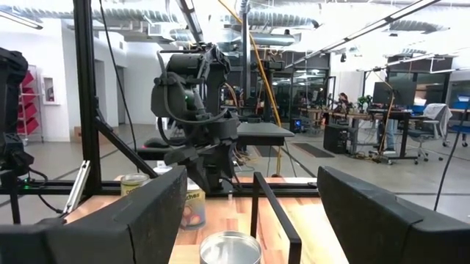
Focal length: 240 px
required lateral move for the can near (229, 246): left
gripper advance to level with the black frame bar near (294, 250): 6.4 cm
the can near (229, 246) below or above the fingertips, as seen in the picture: below
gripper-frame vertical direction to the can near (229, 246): down
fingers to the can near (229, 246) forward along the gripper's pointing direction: 11.1 cm
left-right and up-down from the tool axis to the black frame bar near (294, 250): 4.4 cm right / 11.5 cm down
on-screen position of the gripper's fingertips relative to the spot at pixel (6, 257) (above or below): above
